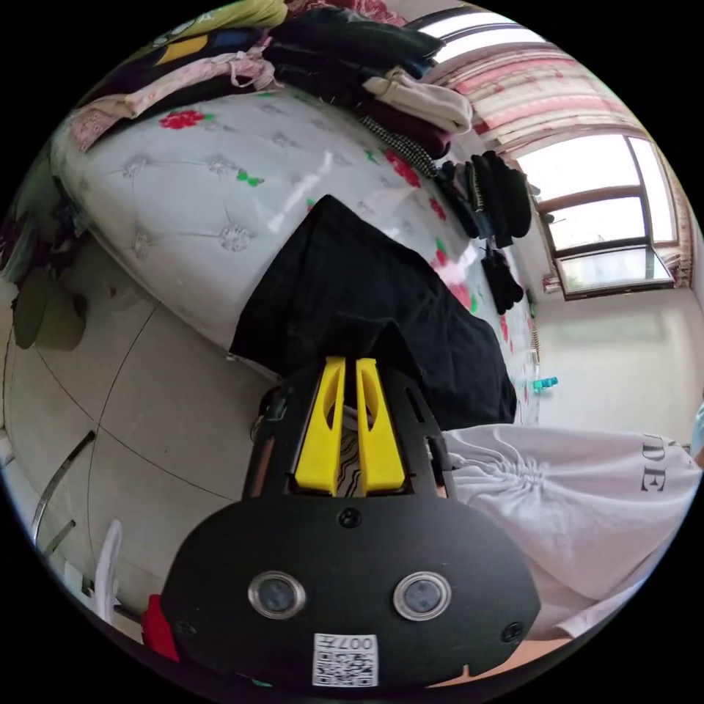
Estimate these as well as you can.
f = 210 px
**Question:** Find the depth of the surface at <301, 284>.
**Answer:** From where the picture was taken, the surface at <301, 284> is about 0.218 metres away.

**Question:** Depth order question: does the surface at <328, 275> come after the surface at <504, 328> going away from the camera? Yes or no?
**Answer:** No

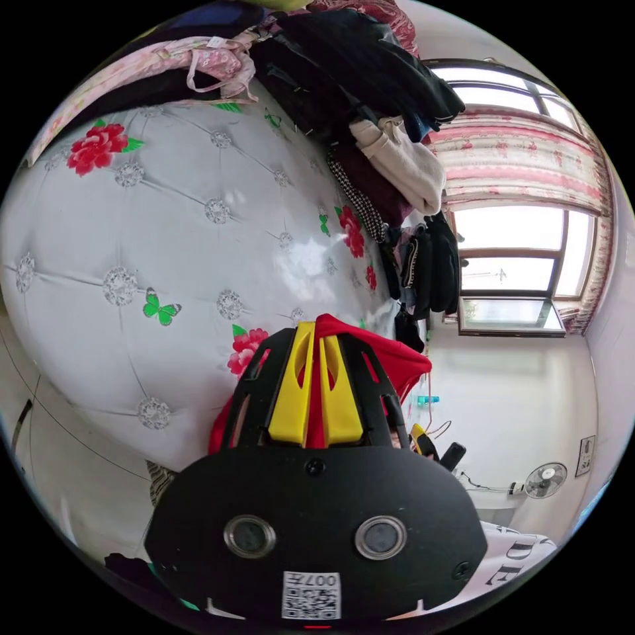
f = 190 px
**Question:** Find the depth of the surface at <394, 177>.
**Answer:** From where the picture was taken, the surface at <394, 177> is about 0.331 metres away.

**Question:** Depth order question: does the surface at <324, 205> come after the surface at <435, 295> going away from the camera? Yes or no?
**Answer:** No

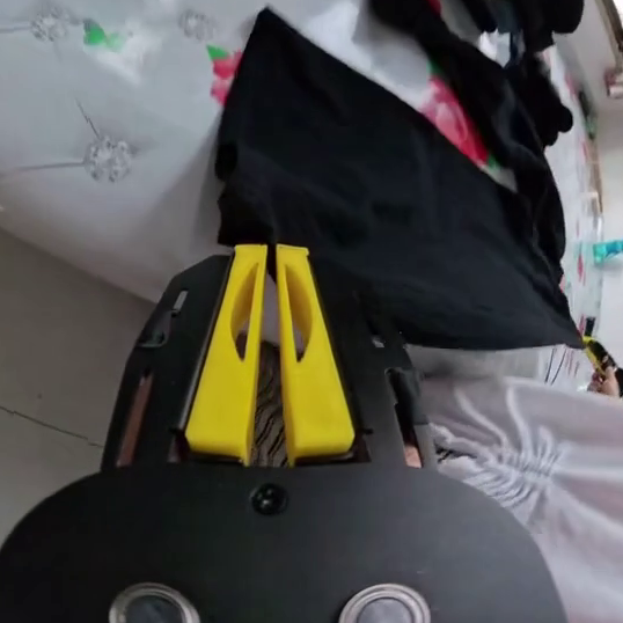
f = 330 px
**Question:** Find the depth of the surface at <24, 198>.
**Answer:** From where the picture was taken, the surface at <24, 198> is about 0.151 metres away.

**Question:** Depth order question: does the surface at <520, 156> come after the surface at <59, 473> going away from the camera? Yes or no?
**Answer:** No

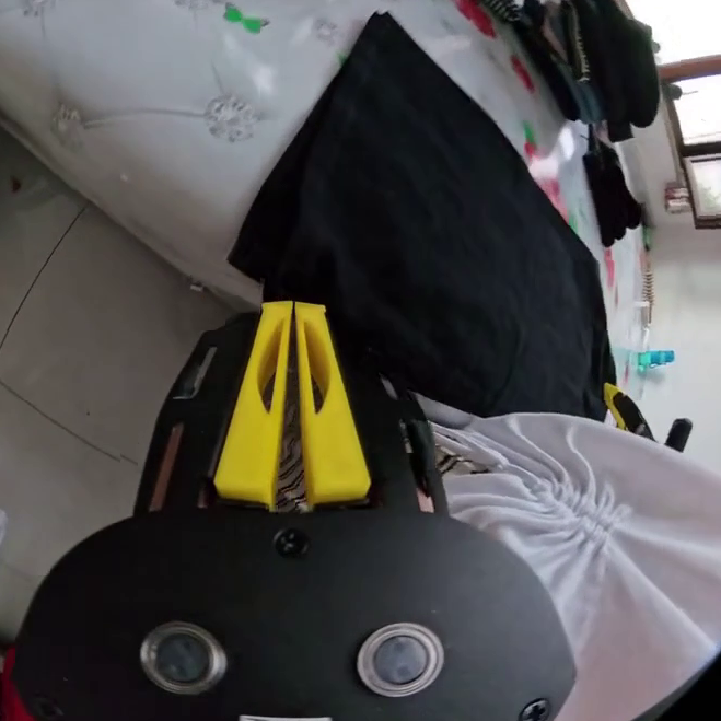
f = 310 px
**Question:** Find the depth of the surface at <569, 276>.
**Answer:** From where the picture was taken, the surface at <569, 276> is about 0.434 metres away.

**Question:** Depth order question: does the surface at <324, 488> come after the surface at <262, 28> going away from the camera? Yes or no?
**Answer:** No

